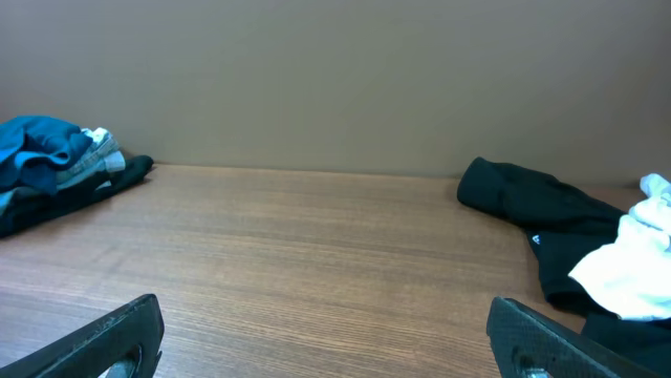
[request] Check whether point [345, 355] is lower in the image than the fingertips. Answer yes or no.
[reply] yes
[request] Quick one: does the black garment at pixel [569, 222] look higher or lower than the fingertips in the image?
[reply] higher
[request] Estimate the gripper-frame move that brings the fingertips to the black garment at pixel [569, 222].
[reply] right: 277 mm, then down: 129 mm, then forward: 274 mm
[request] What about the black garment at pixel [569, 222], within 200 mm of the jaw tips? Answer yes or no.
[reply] no
